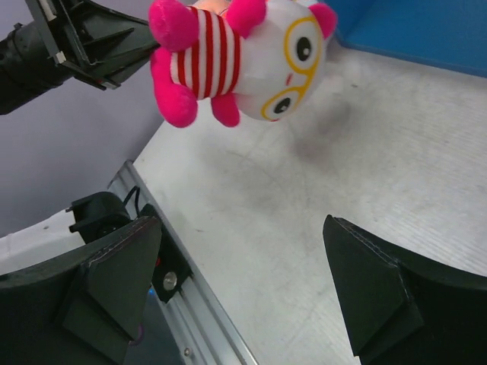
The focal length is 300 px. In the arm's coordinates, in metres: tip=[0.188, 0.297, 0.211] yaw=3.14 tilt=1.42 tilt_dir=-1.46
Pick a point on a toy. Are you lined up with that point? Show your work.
Toy: at (254, 60)
Spot straight below the gripper: (371, 283)
Error right in the image ≈ -0.015 m
Error up in the image ≈ 0.174 m
Image right, in the arm's axes = (cos(yaw), sin(yaw)) = (cos(3.14), sin(3.14)) = (-1.000, 0.002)
Image up, in the arm's axes = (-sin(yaw), cos(yaw)) = (-0.002, -1.000)
Move = error right × image right + error up × image up = -0.015 × (-1.000, 0.002) + 0.174 × (-0.002, -1.000) = (0.015, -0.174) m
Target = tip + move = (0.188, 0.297) + (0.015, -0.174) = (0.203, 0.123) m
Length of the move = √(0.015² + (-0.174)²) = 0.175 m
Lined up (within 0.02 m)? 0.175 ≥ 0.02, so no
